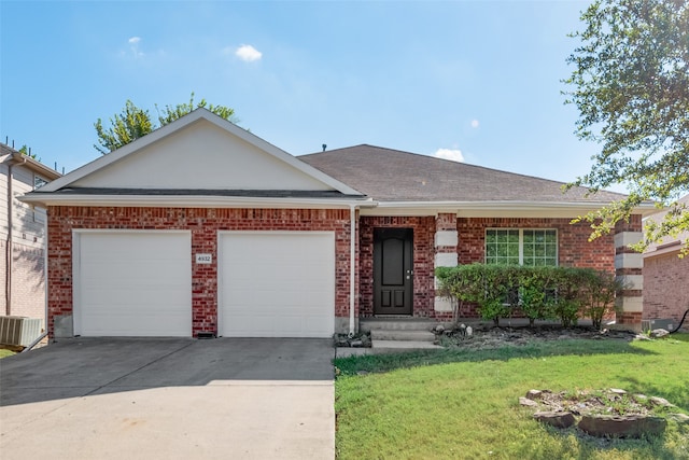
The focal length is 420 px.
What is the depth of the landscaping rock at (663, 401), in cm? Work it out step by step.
Opposite edges: (649, 398), (674, 405)
Real size ≈ 27.6 cm
Size in the image = √((674 - 649)² + (405 - 398)²) = 26 px
Distance = focal length × real size / size in the image = 420 × 27.6 / 26 = 445.8 cm
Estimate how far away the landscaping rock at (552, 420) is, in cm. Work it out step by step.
Opposite edges: (534, 418), (575, 418)
Real size ≈ 38.7 cm
Size in the image = 575 - 534 = 41 px
Distance = focal length × real size / size in the image = 420 × 38.7 / 41 = 396.4 cm
